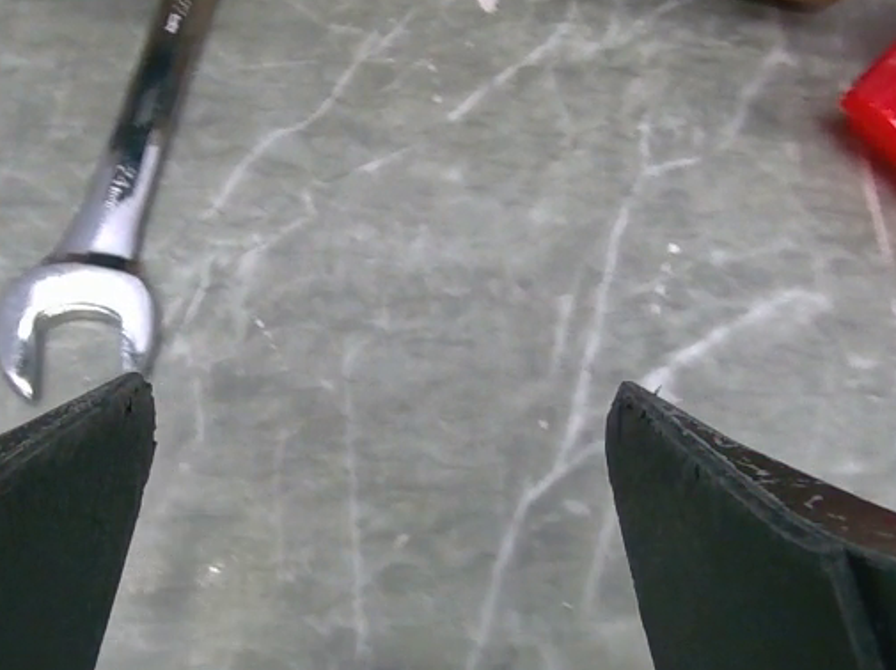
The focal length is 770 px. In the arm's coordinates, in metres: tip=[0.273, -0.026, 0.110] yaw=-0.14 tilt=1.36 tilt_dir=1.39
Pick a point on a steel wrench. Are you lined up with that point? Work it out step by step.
Steel wrench: at (82, 282)
Going straight down, the gripper lands at: (322, 503)
Gap right in the image ≈ -0.082 m
Gap up in the image ≈ 0.063 m
Image right, in the arm's axes = (cos(yaw), sin(yaw)) = (cos(-0.14), sin(-0.14)) = (0.990, -0.140)
Image up, in the arm's axes = (-sin(yaw), cos(yaw)) = (0.140, 0.990)
Move = gap right × image right + gap up × image up = -0.082 × (0.990, -0.140) + 0.063 × (0.140, 0.990) = (-0.072, 0.074) m
New position = tip + move = (0.273, -0.026) + (-0.072, 0.074) = (0.201, 0.048) m
Length of the move = √((-0.072)² + 0.074²) = 0.103 m
Lined up (within 0.02 m)? 0.103 ≥ 0.02, so no
